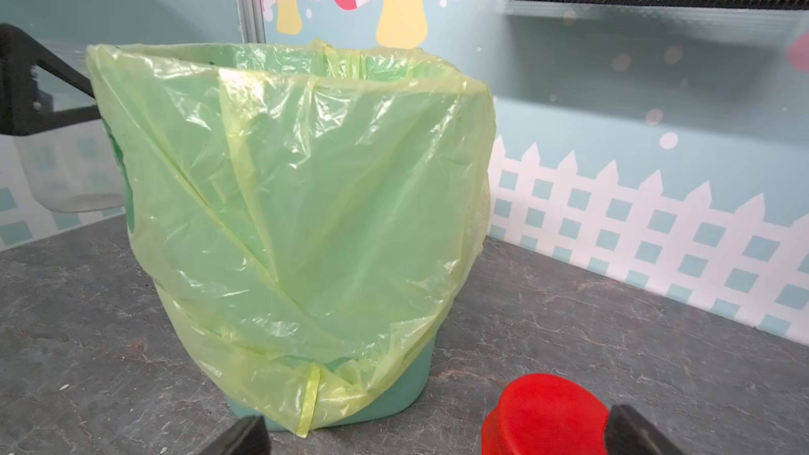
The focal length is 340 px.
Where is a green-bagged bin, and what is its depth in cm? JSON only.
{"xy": [305, 161], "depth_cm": 15.7}
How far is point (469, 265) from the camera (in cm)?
23.5
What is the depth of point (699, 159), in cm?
47.5
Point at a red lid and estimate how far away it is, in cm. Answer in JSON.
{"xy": [544, 454], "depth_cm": 16.0}
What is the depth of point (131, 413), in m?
0.29
